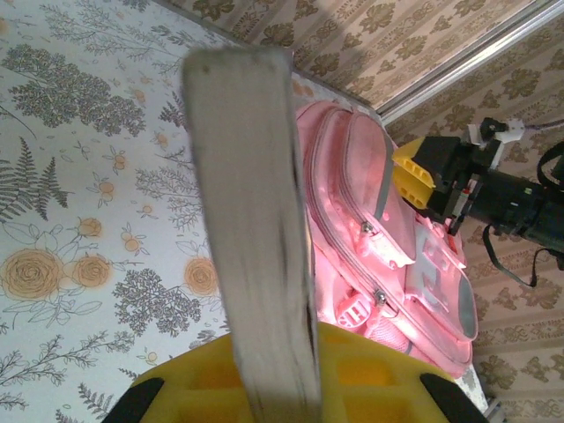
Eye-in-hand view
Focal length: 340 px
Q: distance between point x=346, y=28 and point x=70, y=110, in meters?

0.531

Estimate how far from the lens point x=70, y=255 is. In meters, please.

0.284

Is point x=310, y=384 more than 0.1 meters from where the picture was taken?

No

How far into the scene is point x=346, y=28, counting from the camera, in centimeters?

66.0

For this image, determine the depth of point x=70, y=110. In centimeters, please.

33.2

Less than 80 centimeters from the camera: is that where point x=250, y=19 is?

Yes

